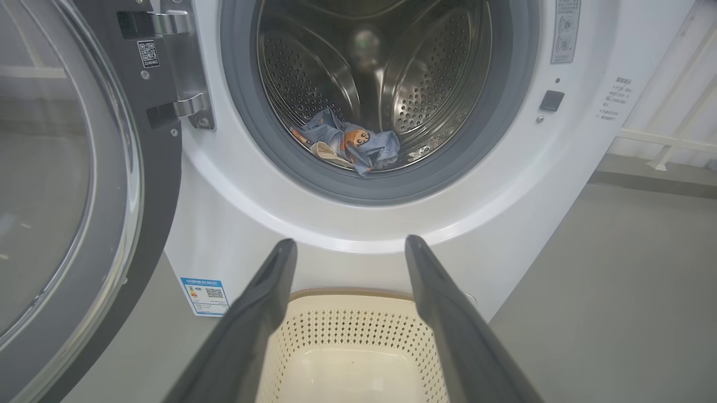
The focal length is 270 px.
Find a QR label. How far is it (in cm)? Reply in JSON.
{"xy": [147, 54], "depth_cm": 20.6}
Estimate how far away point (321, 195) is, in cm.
36.4
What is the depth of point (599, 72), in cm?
27.1
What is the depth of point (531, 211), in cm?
36.9
